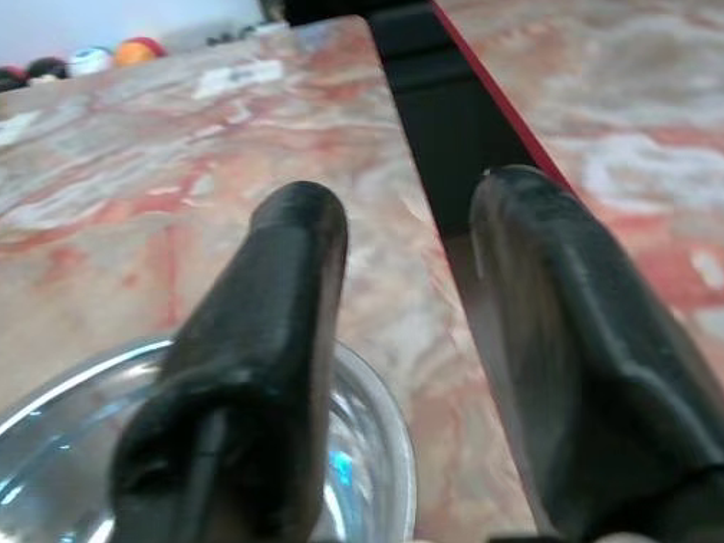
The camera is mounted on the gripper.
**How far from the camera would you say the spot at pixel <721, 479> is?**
6.3 centimetres

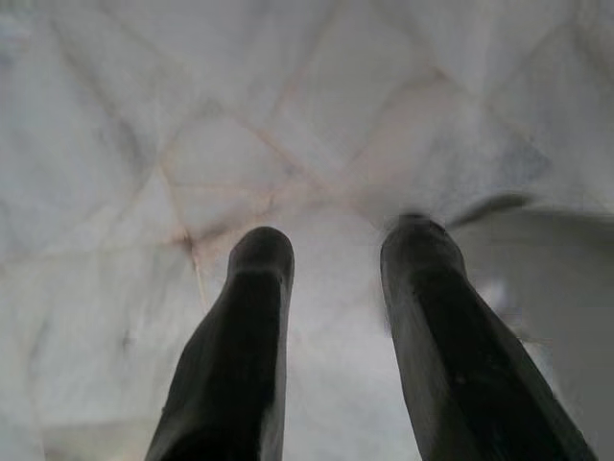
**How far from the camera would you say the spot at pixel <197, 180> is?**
59.5 centimetres

